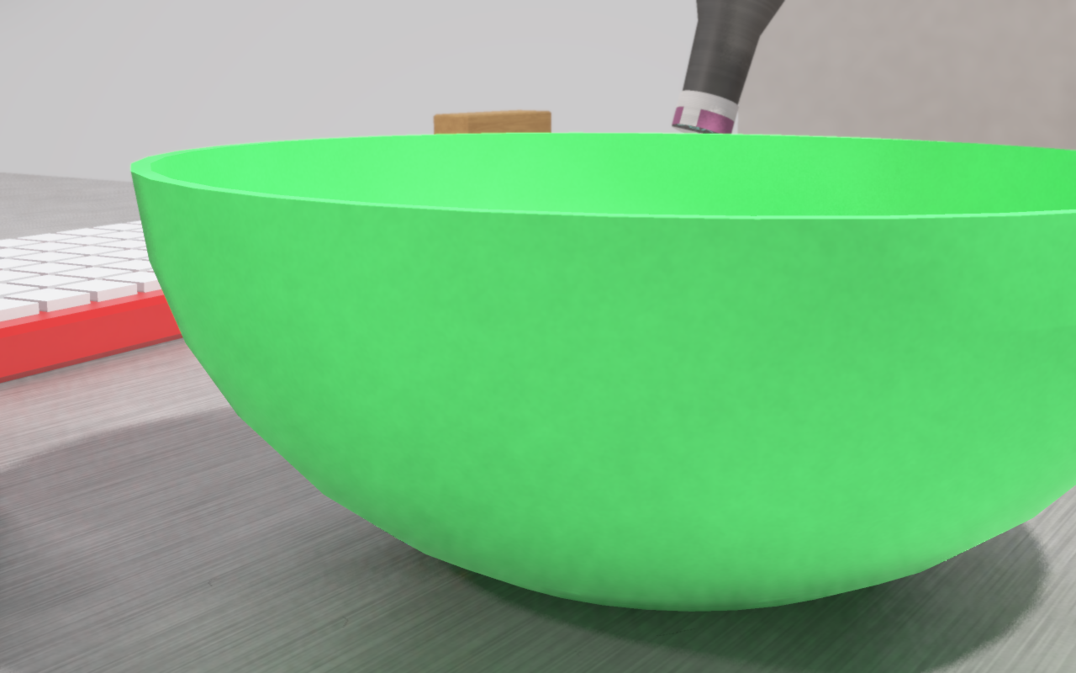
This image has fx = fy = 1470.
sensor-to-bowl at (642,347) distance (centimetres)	17
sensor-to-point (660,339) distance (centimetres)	17
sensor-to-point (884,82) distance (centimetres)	452
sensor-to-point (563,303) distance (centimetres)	17
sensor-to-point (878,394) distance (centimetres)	17
